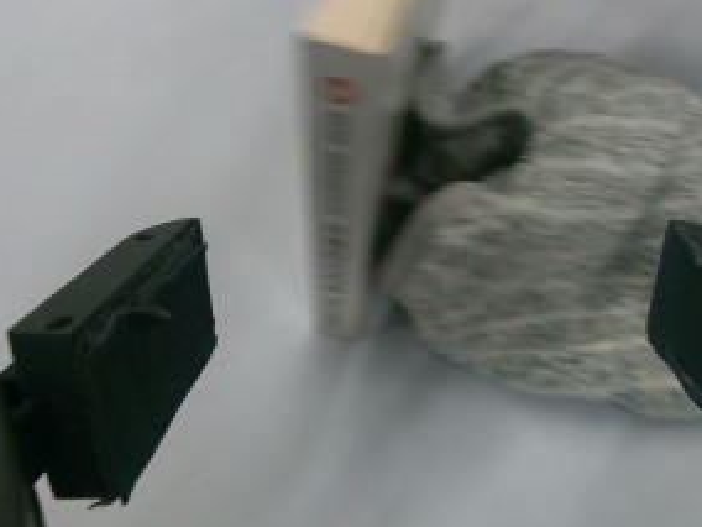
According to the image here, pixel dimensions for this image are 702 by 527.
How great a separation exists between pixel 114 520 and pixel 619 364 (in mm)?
173

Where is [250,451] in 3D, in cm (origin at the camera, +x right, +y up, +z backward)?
(-3.3, -6.2, -18.1)

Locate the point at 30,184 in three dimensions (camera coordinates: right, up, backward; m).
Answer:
(-0.130, 0.032, -0.230)

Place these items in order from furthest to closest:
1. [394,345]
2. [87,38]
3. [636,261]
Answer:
[87,38]
[394,345]
[636,261]

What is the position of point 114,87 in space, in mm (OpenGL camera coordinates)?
(-109, 82, -259)

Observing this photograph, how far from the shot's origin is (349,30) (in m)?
0.112

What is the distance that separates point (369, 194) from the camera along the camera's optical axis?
141mm

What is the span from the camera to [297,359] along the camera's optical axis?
0.646 feet

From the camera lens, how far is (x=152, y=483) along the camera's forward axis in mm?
176

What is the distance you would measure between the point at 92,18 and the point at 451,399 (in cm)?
25.7

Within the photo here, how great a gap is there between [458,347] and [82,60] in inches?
8.80

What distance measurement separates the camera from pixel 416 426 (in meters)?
0.186

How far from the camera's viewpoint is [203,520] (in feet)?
0.562

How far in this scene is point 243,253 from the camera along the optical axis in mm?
217

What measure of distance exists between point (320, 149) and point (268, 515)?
0.379 feet

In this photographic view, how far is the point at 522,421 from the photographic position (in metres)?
0.188

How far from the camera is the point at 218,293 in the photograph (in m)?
0.209

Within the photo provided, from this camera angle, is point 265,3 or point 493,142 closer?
point 493,142

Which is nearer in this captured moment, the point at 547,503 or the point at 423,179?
the point at 547,503

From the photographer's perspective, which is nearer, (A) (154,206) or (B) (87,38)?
(A) (154,206)

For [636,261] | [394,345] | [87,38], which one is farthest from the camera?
[87,38]

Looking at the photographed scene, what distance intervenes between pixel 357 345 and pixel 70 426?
5.40 inches

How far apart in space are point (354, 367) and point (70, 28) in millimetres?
225
